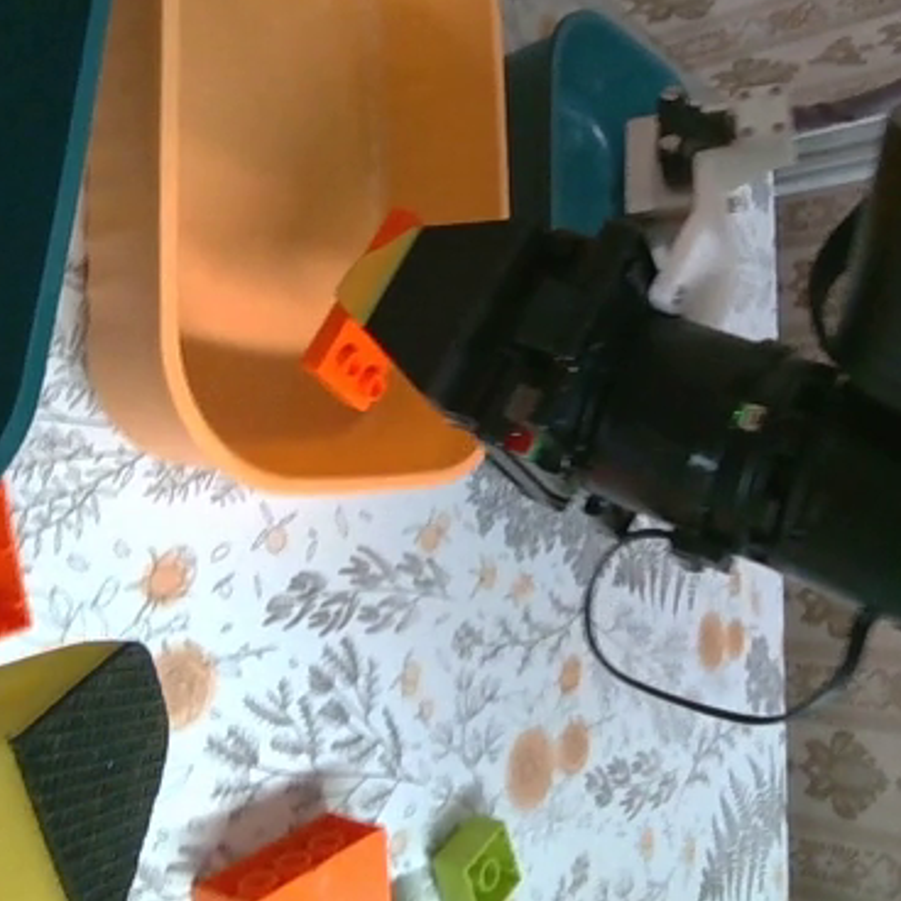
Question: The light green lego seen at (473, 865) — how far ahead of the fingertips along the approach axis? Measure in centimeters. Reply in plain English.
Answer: The forward offset of the light green lego seen at (473, 865) from the gripper's fingertips along the tool axis is 20.4 centimeters.

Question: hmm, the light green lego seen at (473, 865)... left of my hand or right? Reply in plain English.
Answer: Aligning the TCP with the light green lego seen at (473, 865) requires a shift to the left.

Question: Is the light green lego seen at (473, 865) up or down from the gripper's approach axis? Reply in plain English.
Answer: For pointing at the light green lego seen at (473, 865), the required vertical shift in the tool frame is down.

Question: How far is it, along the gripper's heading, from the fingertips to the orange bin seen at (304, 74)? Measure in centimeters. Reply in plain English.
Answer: The forward offset of the orange bin seen at (304, 74) from the gripper's fingertips along the tool axis is 33.8 centimeters.

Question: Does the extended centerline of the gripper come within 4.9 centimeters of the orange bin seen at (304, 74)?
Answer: No

